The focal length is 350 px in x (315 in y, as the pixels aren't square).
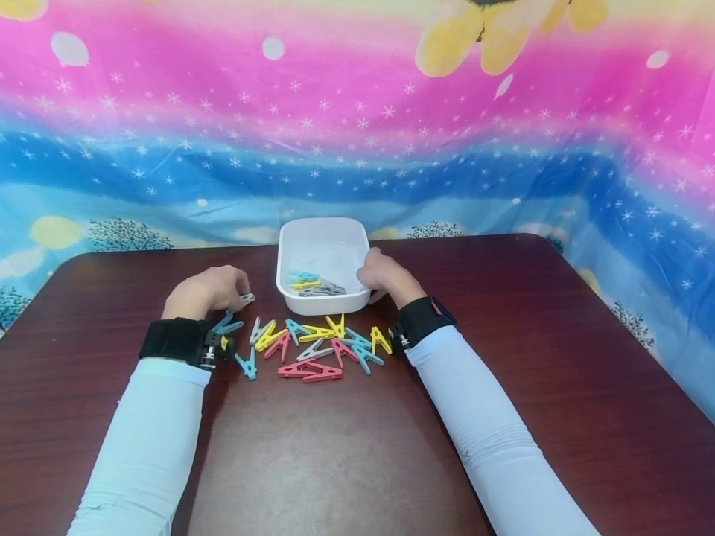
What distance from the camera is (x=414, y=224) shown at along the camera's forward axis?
2.466 feet

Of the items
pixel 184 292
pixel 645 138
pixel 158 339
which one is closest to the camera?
pixel 158 339

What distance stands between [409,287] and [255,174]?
33.9 cm

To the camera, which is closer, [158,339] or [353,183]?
[158,339]

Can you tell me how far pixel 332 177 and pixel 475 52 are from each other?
28.6cm

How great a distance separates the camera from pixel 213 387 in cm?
48.7

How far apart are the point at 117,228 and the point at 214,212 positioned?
18.1cm

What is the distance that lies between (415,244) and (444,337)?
15.01 inches

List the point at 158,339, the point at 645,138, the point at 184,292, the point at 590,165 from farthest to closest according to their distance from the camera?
the point at 590,165 > the point at 645,138 > the point at 184,292 > the point at 158,339

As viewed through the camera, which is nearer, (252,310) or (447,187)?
(252,310)

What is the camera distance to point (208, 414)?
45.7 centimetres

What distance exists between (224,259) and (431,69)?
513 mm

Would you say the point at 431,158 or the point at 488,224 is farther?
the point at 488,224

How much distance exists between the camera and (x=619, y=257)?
597 millimetres

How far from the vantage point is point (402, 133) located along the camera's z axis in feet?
1.77

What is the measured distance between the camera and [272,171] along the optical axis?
590 millimetres

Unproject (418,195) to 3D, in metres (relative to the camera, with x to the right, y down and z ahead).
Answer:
(0.120, -0.157, 0.679)

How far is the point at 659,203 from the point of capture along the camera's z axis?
1.734 feet

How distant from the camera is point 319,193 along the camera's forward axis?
2.103ft

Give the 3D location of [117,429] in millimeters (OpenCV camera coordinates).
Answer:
(-234, 176, 347)

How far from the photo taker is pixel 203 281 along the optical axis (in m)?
0.47

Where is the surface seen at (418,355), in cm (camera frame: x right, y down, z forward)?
(7.9, 12.7, 45.3)

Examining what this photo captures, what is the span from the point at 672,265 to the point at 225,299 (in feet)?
2.15
